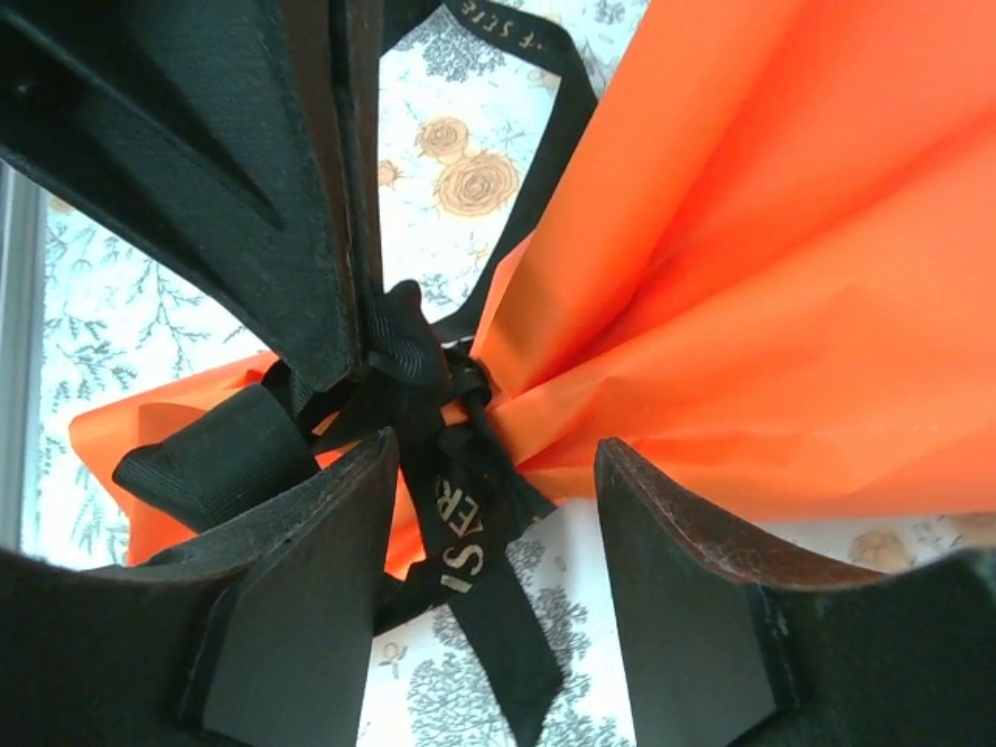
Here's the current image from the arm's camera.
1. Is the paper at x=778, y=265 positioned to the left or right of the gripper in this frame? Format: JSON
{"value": "right"}
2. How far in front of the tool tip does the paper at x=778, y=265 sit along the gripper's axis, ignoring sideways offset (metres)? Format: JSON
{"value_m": 0.052}
